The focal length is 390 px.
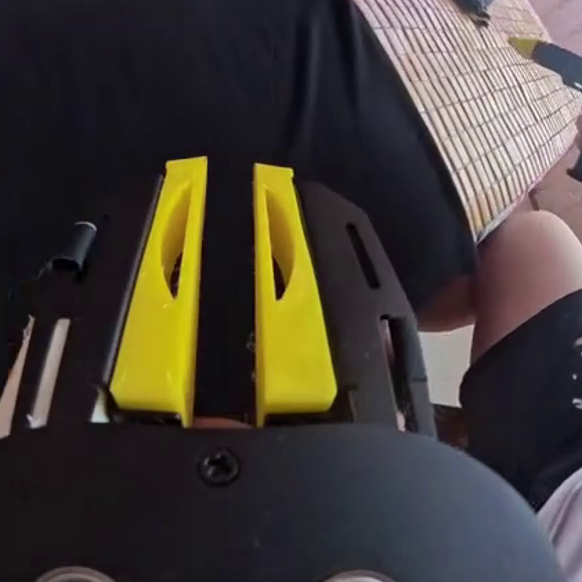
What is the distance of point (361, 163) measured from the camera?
37.9cm

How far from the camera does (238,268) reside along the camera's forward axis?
294mm

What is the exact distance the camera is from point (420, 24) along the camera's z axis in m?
0.489

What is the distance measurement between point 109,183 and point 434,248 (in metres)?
0.341

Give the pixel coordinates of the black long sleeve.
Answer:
[147,11]

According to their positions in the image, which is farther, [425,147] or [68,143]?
[425,147]

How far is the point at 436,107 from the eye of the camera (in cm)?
46.6

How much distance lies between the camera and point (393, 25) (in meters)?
0.448

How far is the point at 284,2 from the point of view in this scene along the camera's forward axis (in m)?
0.349

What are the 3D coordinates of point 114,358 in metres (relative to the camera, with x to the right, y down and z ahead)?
(-0.032, 0.014, 0.069)

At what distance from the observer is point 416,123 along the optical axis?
17.07 inches

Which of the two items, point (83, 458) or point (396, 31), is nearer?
point (83, 458)

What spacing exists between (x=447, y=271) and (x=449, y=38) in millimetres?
406

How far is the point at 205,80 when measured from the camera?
0.291m

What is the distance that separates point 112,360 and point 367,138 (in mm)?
378

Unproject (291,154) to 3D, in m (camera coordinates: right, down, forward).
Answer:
(0.002, -0.120, 0.332)

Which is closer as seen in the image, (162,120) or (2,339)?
(2,339)

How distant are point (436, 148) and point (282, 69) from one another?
0.217 m
